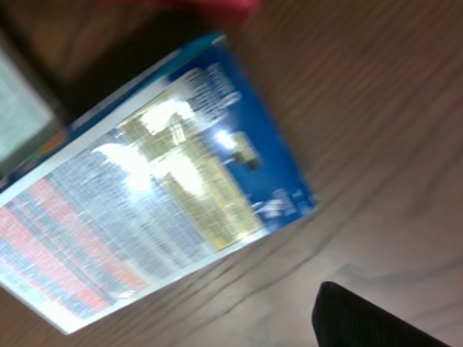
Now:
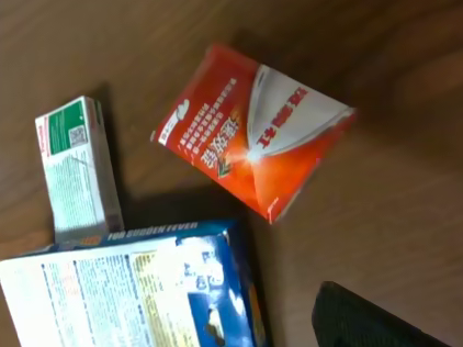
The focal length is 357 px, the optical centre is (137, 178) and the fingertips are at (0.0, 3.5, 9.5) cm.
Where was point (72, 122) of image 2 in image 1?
out of view
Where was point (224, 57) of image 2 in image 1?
out of view
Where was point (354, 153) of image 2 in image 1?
out of view
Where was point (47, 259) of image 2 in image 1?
[12, 193]
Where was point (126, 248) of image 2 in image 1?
[107, 122]
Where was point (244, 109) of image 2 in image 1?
out of view
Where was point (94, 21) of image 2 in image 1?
out of view
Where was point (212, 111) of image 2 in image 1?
out of view
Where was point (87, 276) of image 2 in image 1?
[73, 182]
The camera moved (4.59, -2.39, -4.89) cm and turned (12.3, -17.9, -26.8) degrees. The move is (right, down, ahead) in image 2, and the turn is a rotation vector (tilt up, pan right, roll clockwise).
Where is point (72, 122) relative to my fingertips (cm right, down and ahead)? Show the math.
Match in image 1: out of view, so can't triangulate
Estimated depth ≈ 26.1 cm
Right of the camera = (x − centre x) × depth / focal length = (72 − 137) × 26.1 / 357 = -4.8 cm
Down from the camera = (y − centre y) × depth / focal length = (122 − 178) × 26.1 / 357 = -4.1 cm
From the fingertips = (right, down, depth) − fingertips = (-4.8, -4.1, 26.1) − (0.0, 3.5, 9.5) = (-4.8, -7.6, 16.6) cm
Between the fingers? no
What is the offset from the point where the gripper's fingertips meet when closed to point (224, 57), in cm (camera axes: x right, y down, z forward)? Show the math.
Match in image 1: out of view, so can't triangulate
Estimated depth ≈ 20.1 cm
Right of the camera = (x − centre x) × depth / focal length = (224 − 137) × 20.1 / 357 = 4.9 cm
Down from the camera = (y − centre y) × depth / focal length = (57 − 178) × 20.1 / 357 = -6.8 cm
From the fingertips = (right, down, depth) − fingertips = (4.9, -6.8, 20.1) − (0.0, 3.5, 9.5) = (4.9, -10.3, 10.6) cm
Between the fingers? no
